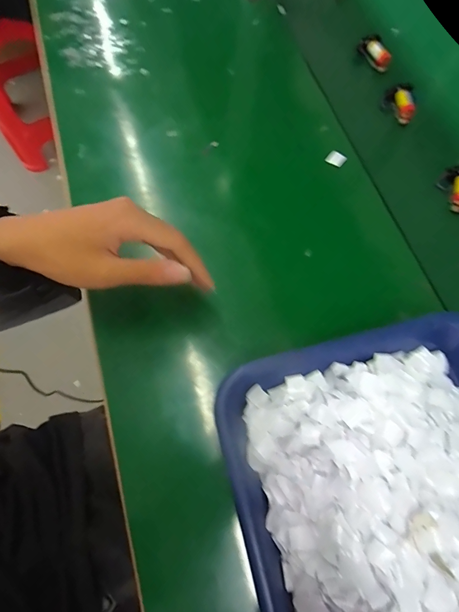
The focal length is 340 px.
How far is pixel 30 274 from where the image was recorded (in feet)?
0.856

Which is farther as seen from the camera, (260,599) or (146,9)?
(146,9)

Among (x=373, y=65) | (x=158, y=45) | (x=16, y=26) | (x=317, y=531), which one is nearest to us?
(x=317, y=531)

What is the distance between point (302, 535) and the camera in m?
0.256

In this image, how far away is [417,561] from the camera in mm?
253

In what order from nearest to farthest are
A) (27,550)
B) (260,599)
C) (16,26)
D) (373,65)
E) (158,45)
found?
(260,599)
(27,550)
(373,65)
(158,45)
(16,26)

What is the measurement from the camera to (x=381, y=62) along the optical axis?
45.4 centimetres

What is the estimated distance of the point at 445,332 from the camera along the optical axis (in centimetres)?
30.0

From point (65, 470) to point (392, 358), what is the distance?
1.147 ft

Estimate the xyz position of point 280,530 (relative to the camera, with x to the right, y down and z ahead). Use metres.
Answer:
(0.039, 0.172, 0.259)

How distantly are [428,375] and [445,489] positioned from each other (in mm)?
92

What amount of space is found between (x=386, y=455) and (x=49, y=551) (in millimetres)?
313

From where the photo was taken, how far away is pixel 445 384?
0.996ft

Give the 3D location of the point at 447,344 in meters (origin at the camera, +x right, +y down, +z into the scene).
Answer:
(0.197, 0.035, 0.306)

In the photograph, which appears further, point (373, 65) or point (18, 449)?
point (373, 65)

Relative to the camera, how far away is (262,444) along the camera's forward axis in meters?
0.279

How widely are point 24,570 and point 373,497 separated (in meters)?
0.310

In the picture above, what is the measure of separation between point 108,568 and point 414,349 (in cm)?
34.8

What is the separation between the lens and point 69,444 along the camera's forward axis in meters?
0.386

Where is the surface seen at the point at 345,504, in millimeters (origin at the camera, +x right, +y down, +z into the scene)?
(92, 158, 269)

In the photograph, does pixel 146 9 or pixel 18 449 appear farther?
pixel 146 9

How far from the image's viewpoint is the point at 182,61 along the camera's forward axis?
555 millimetres

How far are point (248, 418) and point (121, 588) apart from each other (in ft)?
0.652
